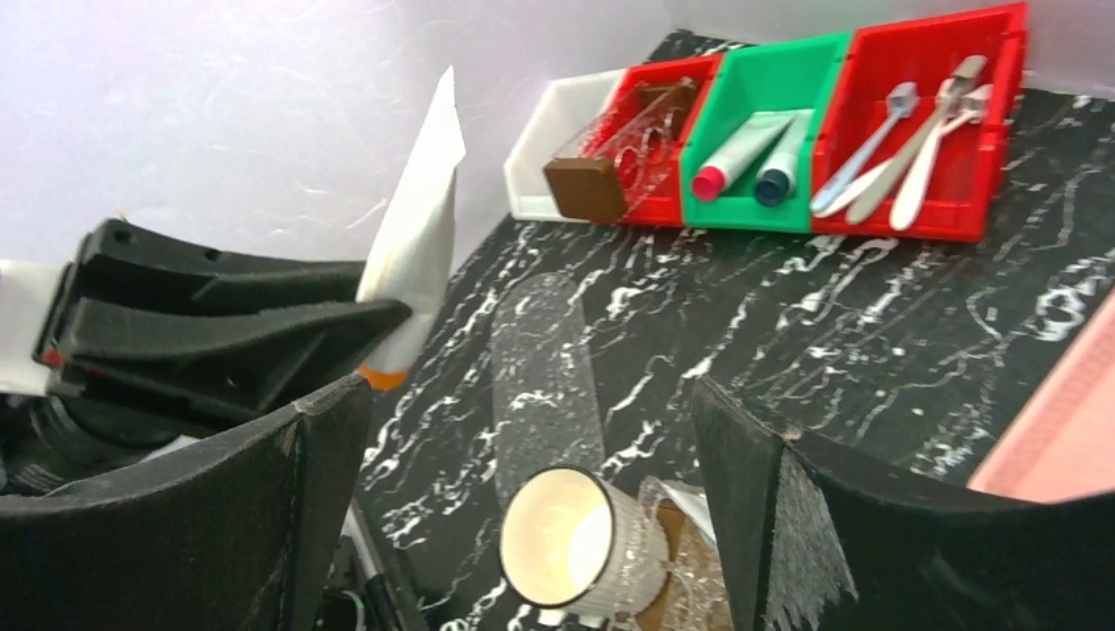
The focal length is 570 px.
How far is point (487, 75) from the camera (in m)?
0.68
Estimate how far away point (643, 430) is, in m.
0.51
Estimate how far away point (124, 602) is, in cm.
6.4
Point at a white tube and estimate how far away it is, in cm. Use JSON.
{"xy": [408, 263], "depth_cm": 23.5}
